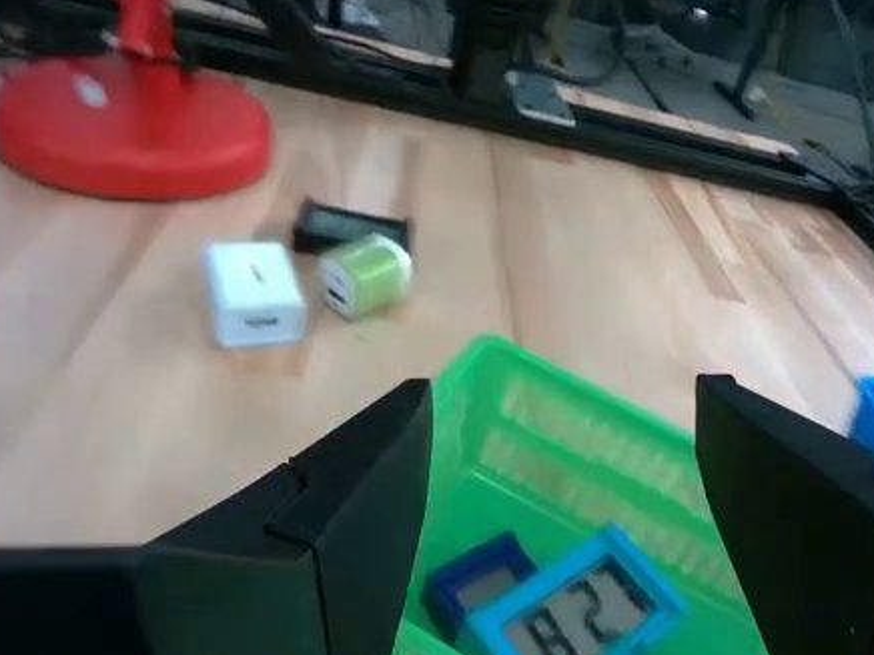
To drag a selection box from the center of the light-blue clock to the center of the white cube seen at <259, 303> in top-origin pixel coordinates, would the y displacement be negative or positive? negative
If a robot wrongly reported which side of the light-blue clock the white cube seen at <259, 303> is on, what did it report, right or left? right
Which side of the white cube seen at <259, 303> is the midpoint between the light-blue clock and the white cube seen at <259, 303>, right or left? right
